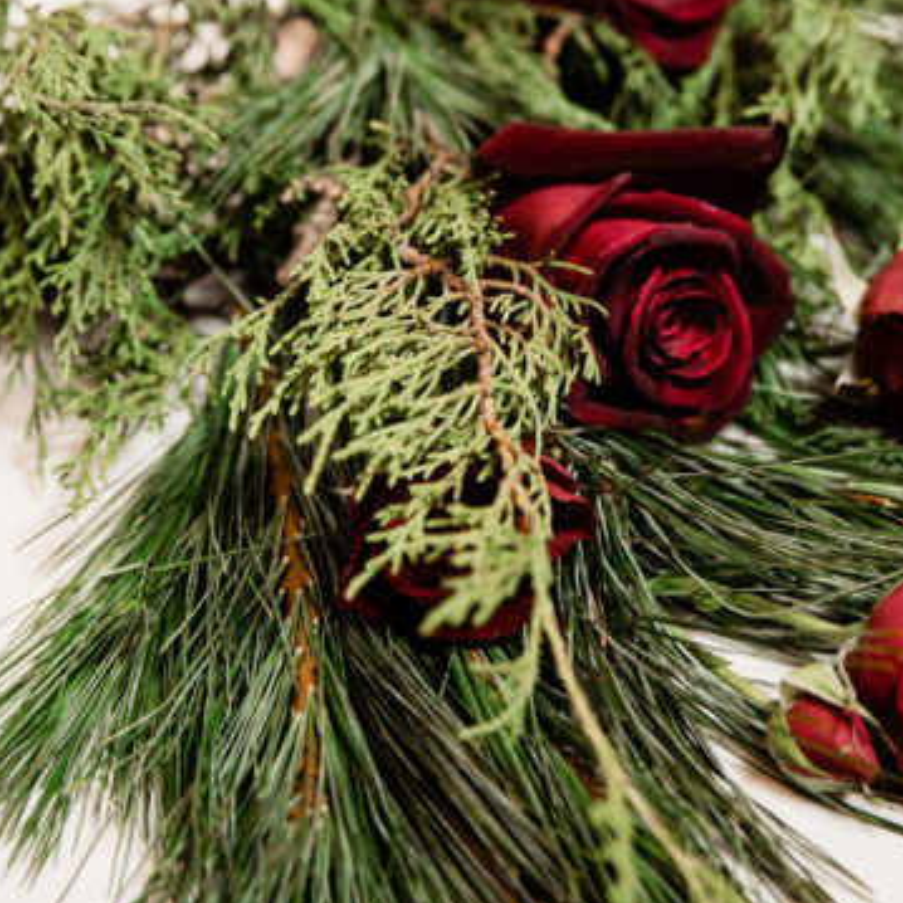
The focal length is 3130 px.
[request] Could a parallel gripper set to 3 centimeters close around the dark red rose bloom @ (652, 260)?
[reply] No.
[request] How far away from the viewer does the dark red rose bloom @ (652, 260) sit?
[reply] 24.2 inches.
